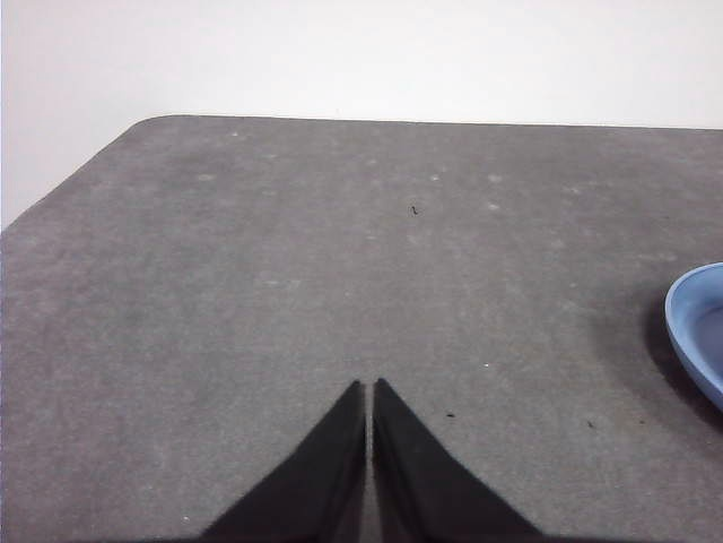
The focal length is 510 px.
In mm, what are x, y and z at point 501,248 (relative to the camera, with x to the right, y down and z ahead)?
(108, -20, 423)

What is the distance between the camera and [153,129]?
2.135ft

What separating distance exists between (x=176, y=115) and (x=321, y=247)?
404 millimetres

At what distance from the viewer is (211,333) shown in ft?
1.051

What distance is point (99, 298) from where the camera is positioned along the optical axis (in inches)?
13.70

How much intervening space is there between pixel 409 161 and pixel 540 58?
0.242m

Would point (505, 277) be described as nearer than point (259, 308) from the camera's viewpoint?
No

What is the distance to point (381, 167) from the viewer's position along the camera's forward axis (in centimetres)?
56.5

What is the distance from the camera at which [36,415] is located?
263mm

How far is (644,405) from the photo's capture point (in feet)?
0.925

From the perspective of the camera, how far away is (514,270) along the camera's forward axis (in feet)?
1.289

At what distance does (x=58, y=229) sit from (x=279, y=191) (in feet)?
0.625

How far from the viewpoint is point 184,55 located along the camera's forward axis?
652 millimetres

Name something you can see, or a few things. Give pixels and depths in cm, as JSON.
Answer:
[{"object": "blue plate", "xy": [695, 328], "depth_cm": 33.3}]

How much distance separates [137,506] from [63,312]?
0.542 feet

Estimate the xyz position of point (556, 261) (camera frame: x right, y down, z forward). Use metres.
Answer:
(0.147, -0.008, 0.406)

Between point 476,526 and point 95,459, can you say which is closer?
point 476,526

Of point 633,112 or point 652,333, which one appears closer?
point 652,333
